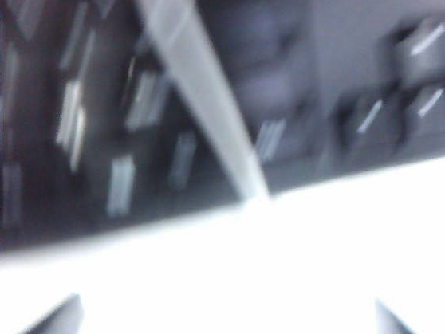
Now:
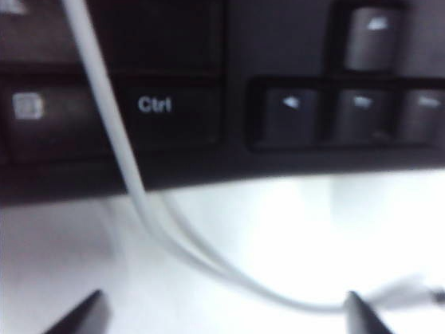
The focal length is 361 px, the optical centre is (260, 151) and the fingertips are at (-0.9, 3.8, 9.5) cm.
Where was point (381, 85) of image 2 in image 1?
[444, 83]
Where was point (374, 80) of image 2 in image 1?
[436, 80]
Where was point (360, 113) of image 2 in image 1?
[428, 110]
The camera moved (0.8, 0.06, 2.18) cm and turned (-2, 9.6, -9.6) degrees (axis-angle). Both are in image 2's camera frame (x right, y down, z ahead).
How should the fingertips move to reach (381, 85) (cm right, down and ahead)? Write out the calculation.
In image 1: (444, 83)
Lens distortion: small
Without the rotation = (444, 83) rotated by (2, -9.6, 9.6) degrees = (383, 100)
Shift in y = 100 - 85 = 15 px
Pixels from centre = 100 - 151 = -51 px
Depth = (focal length * move down - pixels from centre * move ahead) / shift = (361 * 0.06 - (-51) * 2.18) / 15 = (21.66 - (-111.18)) / 15 = 132.84 / 15 = 8.9 cm
Right of the camera = (x - centre x) * depth / focal length = (381 - 260) * 8.9 / 361 = 3.0 cm
Down from the camera = (y - centre y) * depth / focal length = (85 - 151) * 8.9 / 361 = -1.6 cm
Offset = (right, down, depth) - fingertips = (3.0, -1.6, 8.9) - (-0.9, 3.8, 9.5) = (3.9, -5.4, -0.6) cm
Between the fingers? no
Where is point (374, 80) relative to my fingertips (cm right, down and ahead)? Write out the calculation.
In image 1: (436, 80)
Lens distortion: small
Without the rotation = (436, 80) rotated by (2, -9.6, 9.6) degrees = (377, 96)
Shift in y = 96 - 80 = 16 px
Pixels from centre = 96 - 151 = -55 px
Depth = (focal length * move down - pixels from centre * move ahead) / shift = (361 * 0.06 - (-55) * 2.18) / 16 = (21.66 - (-119.9)) / 16 = 141.56 / 16 = 8.8 cm
Right of the camera = (x - centre x) * depth / focal length = (374 - 260) * 8.8 / 361 = 2.8 cm
Down from the camera = (y - centre y) * depth / focal length = (80 - 151) * 8.8 / 361 = -1.7 cm
Offset = (right, down, depth) - fingertips = (2.8, -1.7, 8.8) - (-0.9, 3.8, 9.5) = (3.7, -5.5, -0.7) cm
Between the fingers? no
